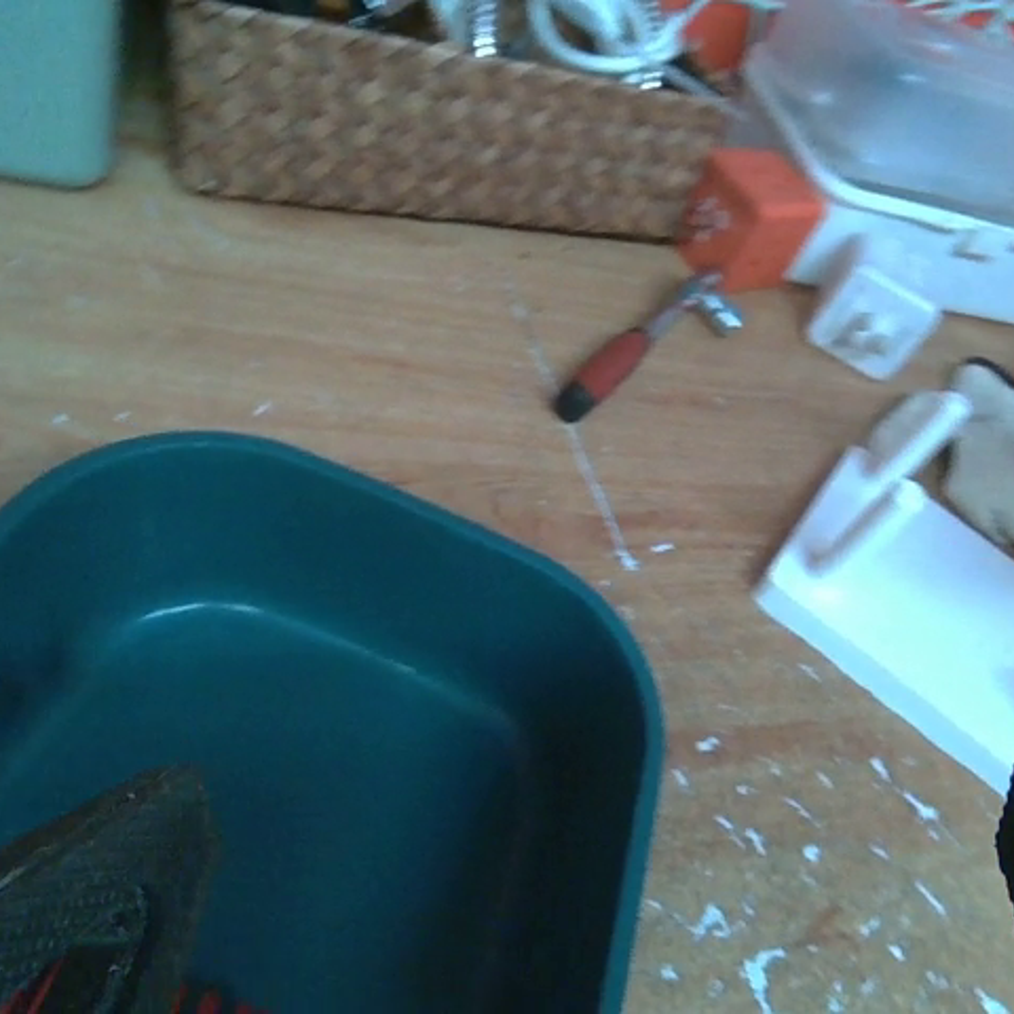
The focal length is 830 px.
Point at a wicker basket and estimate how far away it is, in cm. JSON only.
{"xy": [315, 115], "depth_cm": 34.8}
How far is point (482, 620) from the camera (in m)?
0.243
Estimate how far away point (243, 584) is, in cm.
24.7
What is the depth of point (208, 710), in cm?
23.2
